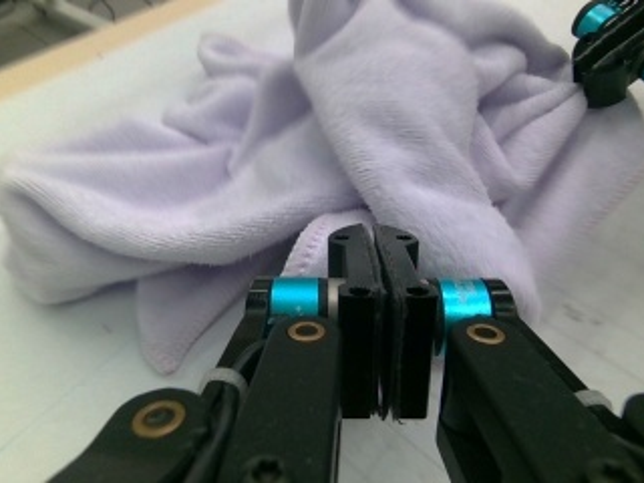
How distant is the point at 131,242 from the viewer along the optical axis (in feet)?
0.516

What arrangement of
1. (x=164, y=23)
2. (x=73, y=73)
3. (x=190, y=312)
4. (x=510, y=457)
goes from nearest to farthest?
(x=510, y=457), (x=190, y=312), (x=73, y=73), (x=164, y=23)

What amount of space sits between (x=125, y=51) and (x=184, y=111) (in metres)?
0.146

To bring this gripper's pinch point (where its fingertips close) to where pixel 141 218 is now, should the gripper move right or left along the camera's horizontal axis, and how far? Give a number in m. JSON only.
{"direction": "left", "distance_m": 0.079}

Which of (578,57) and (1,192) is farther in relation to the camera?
(578,57)

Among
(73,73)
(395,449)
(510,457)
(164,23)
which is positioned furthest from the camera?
(164,23)

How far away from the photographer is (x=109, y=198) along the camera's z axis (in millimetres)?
172

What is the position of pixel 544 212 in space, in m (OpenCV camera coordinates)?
(0.092, -0.012, 0.180)

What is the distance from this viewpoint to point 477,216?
0.128 metres

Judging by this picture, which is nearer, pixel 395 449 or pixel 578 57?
pixel 395 449

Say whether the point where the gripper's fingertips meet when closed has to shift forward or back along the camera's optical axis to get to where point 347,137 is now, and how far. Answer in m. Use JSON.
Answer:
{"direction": "forward", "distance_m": 0.039}

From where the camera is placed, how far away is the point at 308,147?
175 mm

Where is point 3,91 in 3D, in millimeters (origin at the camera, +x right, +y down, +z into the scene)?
(-225, -106, 308)

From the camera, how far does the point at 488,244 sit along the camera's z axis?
120mm

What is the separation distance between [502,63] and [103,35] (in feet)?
1.095

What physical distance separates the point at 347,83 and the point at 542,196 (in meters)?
0.094

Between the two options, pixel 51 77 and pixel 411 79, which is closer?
pixel 411 79

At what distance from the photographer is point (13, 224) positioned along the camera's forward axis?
6.50 inches

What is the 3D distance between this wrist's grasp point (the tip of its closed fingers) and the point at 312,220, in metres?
0.048

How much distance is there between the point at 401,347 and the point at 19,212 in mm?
156

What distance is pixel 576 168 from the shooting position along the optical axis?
18.1 centimetres

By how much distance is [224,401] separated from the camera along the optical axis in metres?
0.063

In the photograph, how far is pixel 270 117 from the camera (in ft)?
0.651

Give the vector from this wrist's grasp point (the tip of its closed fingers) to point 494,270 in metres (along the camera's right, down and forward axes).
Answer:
(0.035, 0.000, 0.001)

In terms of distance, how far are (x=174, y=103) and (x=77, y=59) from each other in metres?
0.117

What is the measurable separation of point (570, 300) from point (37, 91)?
34.2cm

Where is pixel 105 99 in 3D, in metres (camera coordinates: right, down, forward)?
(-0.142, -0.093, 0.287)
